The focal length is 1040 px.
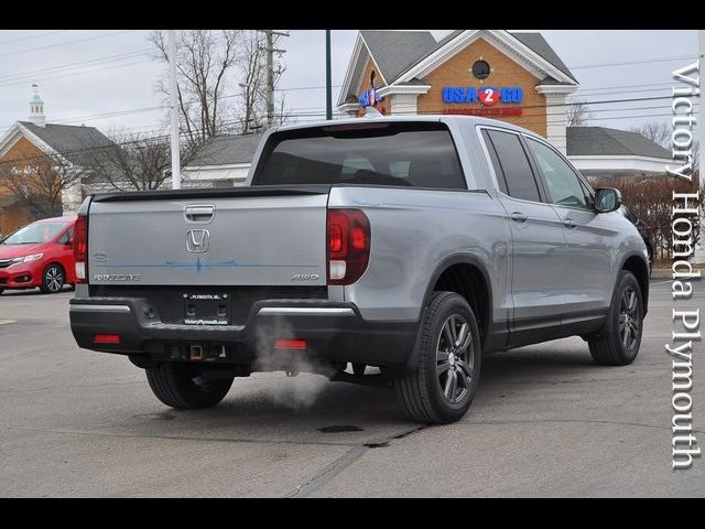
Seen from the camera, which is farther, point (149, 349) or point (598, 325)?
point (598, 325)

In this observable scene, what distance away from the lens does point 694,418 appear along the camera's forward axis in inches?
254

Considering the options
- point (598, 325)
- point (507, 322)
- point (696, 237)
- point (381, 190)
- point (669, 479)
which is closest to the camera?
point (669, 479)

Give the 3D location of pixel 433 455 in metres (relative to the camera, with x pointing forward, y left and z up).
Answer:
(5.64, -0.44, -1.04)

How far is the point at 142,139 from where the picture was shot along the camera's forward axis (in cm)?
4781

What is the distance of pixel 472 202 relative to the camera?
6.80 m

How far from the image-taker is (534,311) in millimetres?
7422

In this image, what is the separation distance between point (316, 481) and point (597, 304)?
3.90 metres

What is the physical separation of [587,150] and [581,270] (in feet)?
142

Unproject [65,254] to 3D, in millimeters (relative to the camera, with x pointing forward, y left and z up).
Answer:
(21594, 5974, 218)

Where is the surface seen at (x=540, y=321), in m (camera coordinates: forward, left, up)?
(7.51, -1.36, -0.41)

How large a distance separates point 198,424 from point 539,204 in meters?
2.98

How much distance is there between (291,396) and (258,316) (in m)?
2.08

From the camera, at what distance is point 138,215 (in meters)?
6.39

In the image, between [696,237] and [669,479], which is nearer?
[669,479]

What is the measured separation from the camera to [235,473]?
536 centimetres

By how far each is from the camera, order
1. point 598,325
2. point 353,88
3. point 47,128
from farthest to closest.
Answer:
1. point 47,128
2. point 353,88
3. point 598,325

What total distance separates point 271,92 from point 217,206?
131 feet

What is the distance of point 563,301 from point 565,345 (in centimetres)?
273

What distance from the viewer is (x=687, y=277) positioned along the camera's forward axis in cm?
785

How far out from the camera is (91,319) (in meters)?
6.42

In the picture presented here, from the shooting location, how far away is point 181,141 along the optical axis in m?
54.9

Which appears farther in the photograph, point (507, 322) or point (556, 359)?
point (556, 359)
